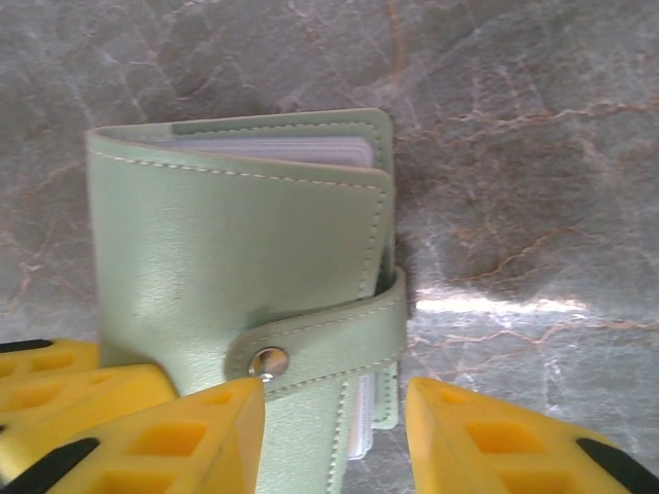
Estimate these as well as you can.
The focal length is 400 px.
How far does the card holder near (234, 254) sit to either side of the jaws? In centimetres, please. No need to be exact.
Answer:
left: 2
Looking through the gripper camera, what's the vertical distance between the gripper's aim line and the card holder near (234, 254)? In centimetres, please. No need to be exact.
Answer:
up: 3
